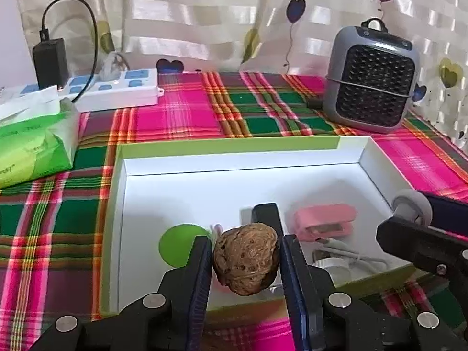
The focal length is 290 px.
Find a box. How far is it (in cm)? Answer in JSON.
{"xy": [240, 144], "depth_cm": 25.6}
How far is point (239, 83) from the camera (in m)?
0.456
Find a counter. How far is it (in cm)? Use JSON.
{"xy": [6, 227], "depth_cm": 18.4}
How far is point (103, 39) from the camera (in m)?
0.385
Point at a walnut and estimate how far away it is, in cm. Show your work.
Location: (245, 258)
Opposite edges: (246, 224), (246, 296)
Apparent span = 296 - 224 = 72 px
True span ≈ 2.9 cm
Distance = focal length · true span / apparent span = 290 · 2.9 / 72 = 11.7 cm
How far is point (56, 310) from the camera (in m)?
0.146
